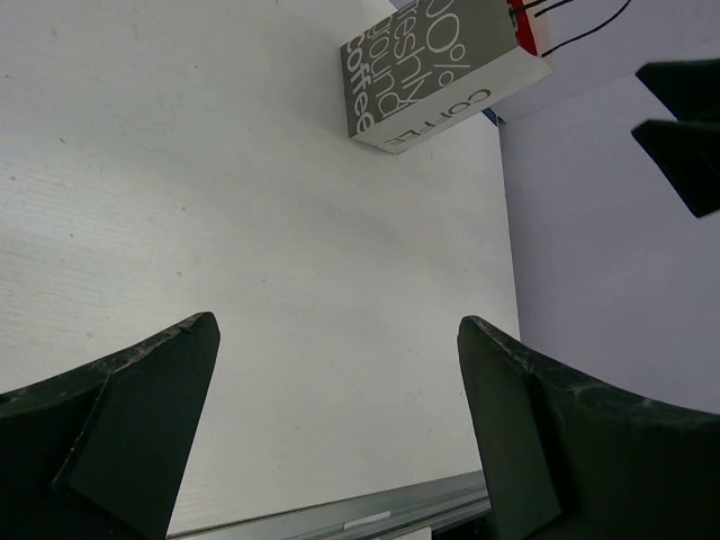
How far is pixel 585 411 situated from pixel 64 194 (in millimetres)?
335

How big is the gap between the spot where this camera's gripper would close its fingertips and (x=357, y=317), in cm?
34.6

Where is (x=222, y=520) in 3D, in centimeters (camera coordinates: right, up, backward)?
(-10.0, -19.0, -33.8)

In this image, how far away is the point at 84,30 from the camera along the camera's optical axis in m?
0.328

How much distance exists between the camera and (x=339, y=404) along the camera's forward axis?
450mm

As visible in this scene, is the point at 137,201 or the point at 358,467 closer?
the point at 137,201

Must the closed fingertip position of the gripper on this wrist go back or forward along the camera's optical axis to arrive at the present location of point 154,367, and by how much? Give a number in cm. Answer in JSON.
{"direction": "back", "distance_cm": 4.3}

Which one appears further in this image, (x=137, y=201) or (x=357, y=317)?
(x=357, y=317)

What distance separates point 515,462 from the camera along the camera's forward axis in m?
0.097

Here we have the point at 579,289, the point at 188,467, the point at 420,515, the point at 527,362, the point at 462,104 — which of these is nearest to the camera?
the point at 527,362

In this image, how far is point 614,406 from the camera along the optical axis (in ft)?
0.234

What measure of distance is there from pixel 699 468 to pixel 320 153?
0.481m

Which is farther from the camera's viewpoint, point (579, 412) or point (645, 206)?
point (645, 206)

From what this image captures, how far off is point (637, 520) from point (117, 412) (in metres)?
0.092

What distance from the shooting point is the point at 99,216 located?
1.024 ft

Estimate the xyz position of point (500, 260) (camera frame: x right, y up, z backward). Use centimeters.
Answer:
(27.0, 2.5, -80.4)

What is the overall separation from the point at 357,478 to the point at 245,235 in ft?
0.881

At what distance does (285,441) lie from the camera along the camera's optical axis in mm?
393

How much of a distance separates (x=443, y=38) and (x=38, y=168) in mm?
386

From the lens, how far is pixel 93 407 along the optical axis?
0.081 m

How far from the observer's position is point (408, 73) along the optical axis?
0.484 m

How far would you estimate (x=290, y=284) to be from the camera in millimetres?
432

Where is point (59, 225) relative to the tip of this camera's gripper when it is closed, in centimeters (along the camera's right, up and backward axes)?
(-19.0, 4.9, -14.3)

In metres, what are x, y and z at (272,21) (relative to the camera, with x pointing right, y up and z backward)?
(-0.086, 0.276, -0.479)

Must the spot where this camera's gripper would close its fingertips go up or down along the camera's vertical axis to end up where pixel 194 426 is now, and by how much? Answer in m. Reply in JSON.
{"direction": "down", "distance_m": 0.029}

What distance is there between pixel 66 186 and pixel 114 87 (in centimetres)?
9.2

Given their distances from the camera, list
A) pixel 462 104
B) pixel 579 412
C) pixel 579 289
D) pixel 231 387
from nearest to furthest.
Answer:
pixel 579 412, pixel 231 387, pixel 462 104, pixel 579 289
